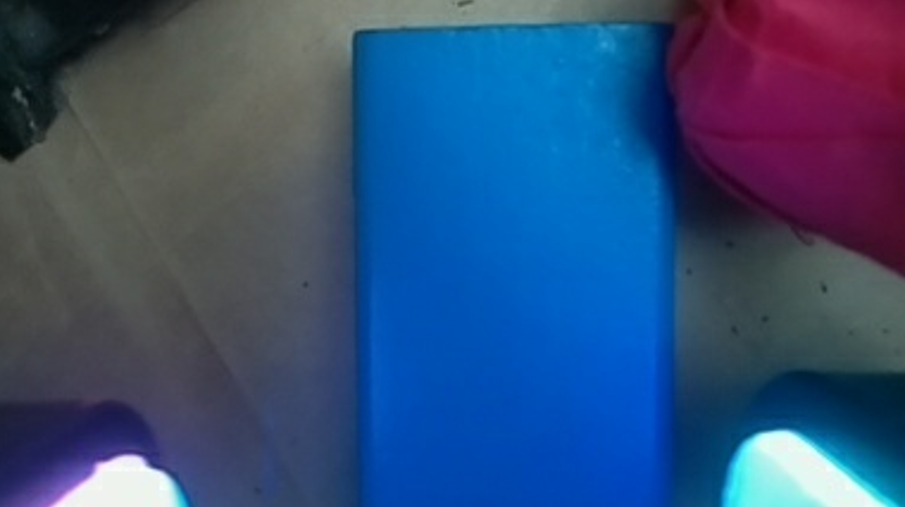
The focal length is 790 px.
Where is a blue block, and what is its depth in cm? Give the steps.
Location: (510, 144)
Opposite edges: (360, 346), (670, 346)
Size in pixels = 670 − 360 = 310 px
Physical size ≈ 2.9 cm
Distance from the camera = focal length × physical size ÷ size in pixels = 790 × 2.9 ÷ 310 = 7.4 cm
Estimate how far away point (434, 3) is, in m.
0.09
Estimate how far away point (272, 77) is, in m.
0.09
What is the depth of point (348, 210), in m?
0.09
